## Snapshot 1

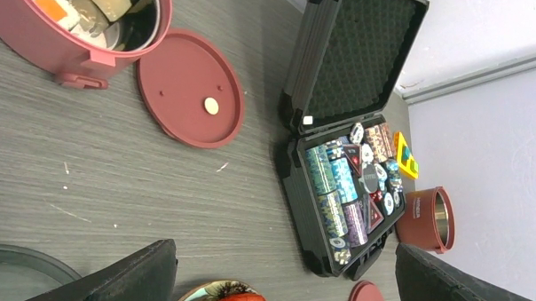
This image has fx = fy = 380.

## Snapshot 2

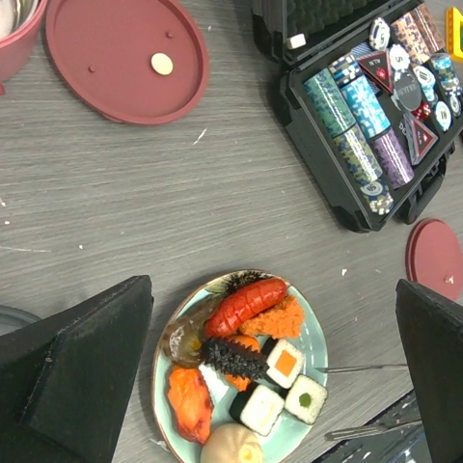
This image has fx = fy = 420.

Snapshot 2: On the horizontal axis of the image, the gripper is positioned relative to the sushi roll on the left.
